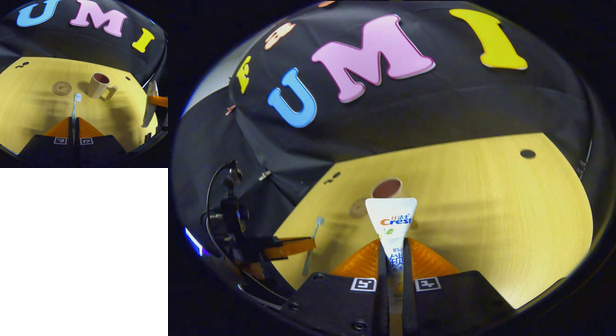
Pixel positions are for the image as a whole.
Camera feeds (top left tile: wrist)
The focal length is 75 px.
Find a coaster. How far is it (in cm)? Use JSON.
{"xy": [62, 88], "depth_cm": 34.9}
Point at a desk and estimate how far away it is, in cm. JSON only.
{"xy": [18, 102], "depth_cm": 24.3}
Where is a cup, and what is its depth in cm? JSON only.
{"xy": [98, 85], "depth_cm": 27.3}
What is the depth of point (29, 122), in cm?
20.0
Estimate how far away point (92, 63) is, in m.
0.62
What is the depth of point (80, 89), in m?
0.37
